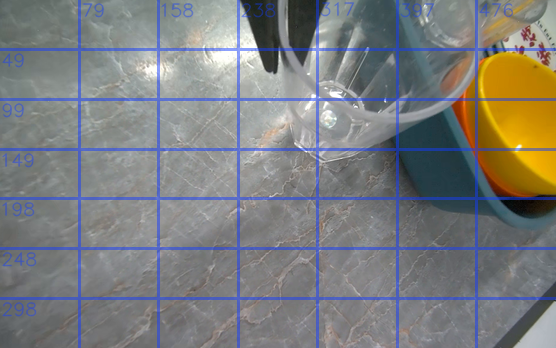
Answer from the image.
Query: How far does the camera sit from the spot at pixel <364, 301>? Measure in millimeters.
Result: From where the picture was taken, the spot at pixel <364, 301> is about 175 millimeters away.
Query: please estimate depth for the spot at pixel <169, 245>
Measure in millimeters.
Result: The depth of the spot at pixel <169, 245> is 151 millimeters.
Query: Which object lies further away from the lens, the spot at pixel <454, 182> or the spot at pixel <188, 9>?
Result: Looking at the spot at pixel <454, 182> and the spot at pixel <188, 9>, the one further back is the spot at pixel <188, 9>.
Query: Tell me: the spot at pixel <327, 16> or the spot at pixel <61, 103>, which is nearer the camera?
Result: Checking the spot at pixel <327, 16> against the spot at pixel <61, 103>, the one with less depth is the spot at pixel <327, 16>.
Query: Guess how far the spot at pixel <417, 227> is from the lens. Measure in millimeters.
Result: The spot at pixel <417, 227> has a depth from the camera of 197 millimeters.
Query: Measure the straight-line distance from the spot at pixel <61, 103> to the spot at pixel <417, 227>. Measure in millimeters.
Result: The estimated distance from the spot at pixel <417, 227> to the spot at pixel <61, 103> is 315 millimeters.
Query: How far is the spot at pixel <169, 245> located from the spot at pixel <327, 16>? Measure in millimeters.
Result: A string stretched from the spot at pixel <169, 245> to the spot at pixel <327, 16> would measure 177 millimeters.
